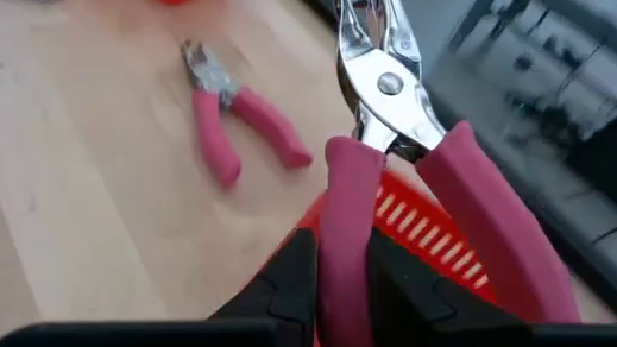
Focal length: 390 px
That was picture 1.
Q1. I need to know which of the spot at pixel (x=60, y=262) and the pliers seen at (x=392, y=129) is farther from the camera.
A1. The spot at pixel (x=60, y=262) is more distant.

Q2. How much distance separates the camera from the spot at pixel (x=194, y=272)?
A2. That's 19.3 centimetres.

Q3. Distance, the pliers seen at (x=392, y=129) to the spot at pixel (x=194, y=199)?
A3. Roughly 14.6 centimetres in a straight line.

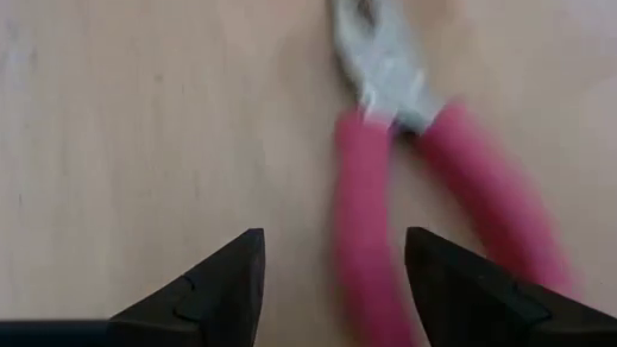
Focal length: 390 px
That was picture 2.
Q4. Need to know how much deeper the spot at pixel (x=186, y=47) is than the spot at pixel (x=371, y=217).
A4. 2.5 centimetres behind.

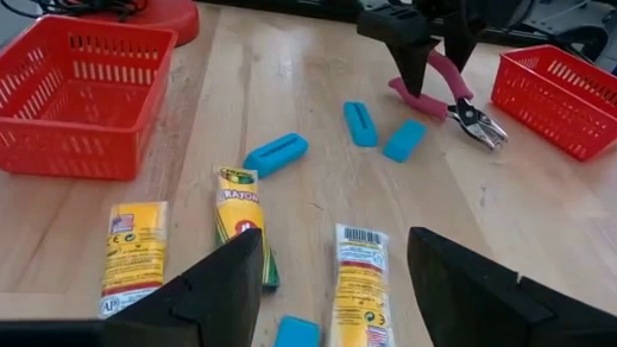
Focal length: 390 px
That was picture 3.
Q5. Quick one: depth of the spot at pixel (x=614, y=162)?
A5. Its depth is about 42.0 centimetres.

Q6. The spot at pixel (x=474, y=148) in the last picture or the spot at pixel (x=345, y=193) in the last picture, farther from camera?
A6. The farther one is the spot at pixel (x=474, y=148) in the last picture.

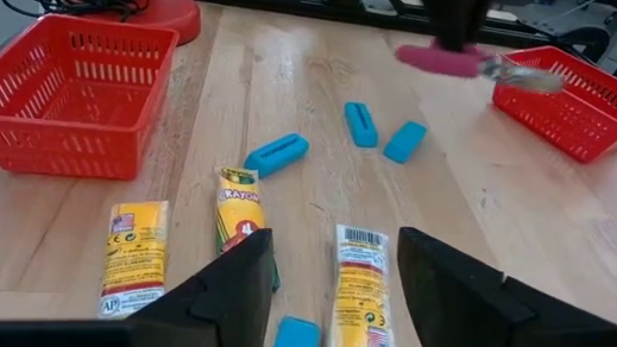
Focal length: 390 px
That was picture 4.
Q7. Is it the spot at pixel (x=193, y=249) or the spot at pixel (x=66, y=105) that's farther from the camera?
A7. The spot at pixel (x=66, y=105), I'd say.

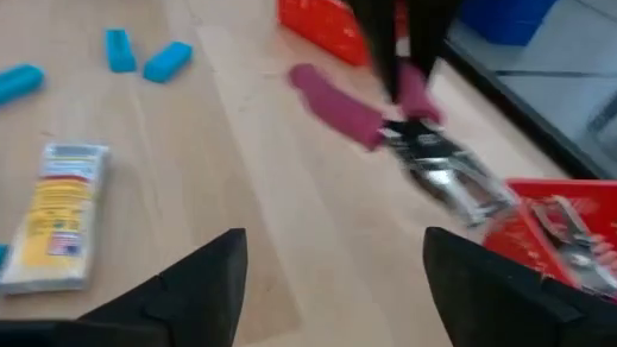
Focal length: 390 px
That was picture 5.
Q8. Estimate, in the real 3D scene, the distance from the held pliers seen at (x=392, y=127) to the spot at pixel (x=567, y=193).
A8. About 16.2 centimetres.

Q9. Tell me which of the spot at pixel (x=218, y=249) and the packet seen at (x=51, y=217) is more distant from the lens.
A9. The packet seen at (x=51, y=217) is more distant.

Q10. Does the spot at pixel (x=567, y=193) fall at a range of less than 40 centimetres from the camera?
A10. yes

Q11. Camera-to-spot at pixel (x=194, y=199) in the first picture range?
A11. Around 21.9 centimetres.

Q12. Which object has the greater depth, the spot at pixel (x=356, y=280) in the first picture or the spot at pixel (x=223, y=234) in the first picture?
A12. The spot at pixel (x=223, y=234) in the first picture sits farther back.

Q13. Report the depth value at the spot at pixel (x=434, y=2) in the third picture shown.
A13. Close to 36.5 centimetres.

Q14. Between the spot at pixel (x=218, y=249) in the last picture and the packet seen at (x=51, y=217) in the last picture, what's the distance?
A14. Just about 15.9 centimetres.

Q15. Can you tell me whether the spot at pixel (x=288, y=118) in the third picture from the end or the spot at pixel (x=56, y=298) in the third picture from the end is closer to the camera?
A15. The spot at pixel (x=56, y=298) in the third picture from the end.

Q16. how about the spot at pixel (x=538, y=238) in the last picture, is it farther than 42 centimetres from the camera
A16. no

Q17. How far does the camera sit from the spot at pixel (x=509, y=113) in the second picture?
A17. Maybe 14.0 centimetres.

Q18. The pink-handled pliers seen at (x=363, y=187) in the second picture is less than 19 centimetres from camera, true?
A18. yes

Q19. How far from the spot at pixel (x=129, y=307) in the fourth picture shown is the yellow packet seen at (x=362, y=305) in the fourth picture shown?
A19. Approximately 12.3 centimetres.

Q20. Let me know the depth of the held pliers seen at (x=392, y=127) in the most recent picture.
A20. Depth: 18.3 centimetres.

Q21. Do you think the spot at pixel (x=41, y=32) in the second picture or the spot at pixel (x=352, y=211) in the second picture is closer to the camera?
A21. The spot at pixel (x=352, y=211) in the second picture is closest.

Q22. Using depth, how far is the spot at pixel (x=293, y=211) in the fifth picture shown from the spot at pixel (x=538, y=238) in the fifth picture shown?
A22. Straight line: 14.5 centimetres.

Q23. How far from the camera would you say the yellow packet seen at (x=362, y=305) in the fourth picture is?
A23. It's about 21.5 centimetres away.

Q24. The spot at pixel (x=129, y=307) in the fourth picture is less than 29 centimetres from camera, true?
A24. yes

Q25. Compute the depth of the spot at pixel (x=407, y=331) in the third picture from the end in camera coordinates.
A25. 23.0 centimetres.

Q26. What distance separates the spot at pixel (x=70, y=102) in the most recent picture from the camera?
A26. Roughly 29.2 centimetres.

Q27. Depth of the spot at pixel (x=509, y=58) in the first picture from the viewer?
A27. The spot at pixel (x=509, y=58) in the first picture sits about 246.6 centimetres away.

